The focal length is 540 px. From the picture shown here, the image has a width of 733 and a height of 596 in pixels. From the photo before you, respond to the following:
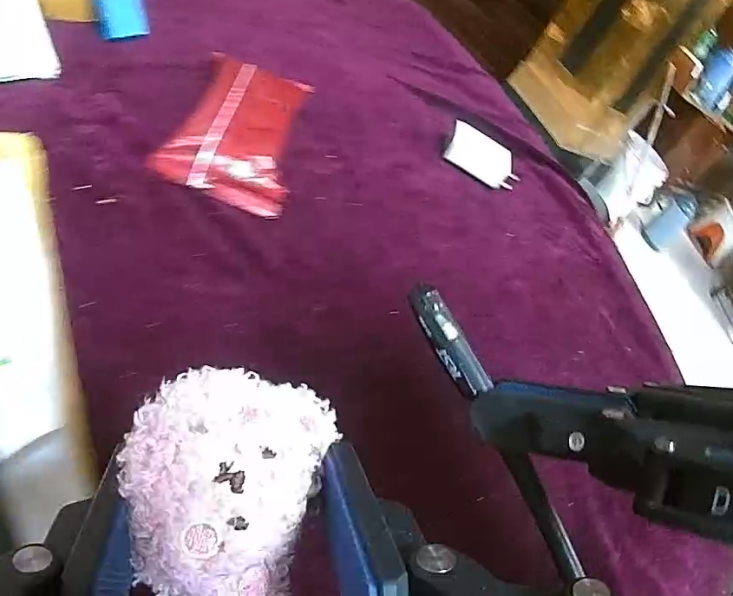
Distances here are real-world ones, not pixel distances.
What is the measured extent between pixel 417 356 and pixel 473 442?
63 millimetres

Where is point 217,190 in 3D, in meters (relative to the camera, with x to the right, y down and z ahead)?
(-0.091, -0.068, 0.319)

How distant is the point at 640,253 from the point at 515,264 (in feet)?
8.072

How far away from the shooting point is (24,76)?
306mm

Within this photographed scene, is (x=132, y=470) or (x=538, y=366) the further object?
(x=538, y=366)

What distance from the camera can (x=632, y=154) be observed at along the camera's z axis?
2.267 metres

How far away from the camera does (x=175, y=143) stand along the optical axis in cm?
31.2

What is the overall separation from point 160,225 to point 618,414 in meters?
0.255

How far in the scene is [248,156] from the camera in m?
0.328

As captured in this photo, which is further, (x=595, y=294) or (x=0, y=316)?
(x=595, y=294)

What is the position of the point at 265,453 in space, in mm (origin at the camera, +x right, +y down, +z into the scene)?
(-20, 32, 106)

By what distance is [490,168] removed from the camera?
0.475m

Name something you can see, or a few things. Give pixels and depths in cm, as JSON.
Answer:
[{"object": "black pen", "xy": [446, 342], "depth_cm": 18.8}, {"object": "blue box", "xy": [121, 3], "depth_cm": 36.7}, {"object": "fluffy pink plush toy", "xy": [226, 498], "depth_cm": 9.5}, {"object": "purple tablecloth", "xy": [346, 238], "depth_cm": 35.7}]

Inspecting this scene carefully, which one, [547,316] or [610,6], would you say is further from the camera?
[610,6]

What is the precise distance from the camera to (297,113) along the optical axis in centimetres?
42.1

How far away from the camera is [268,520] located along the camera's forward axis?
3.87 inches

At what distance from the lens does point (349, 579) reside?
3.42 inches

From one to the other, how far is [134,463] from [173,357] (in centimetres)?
16.3
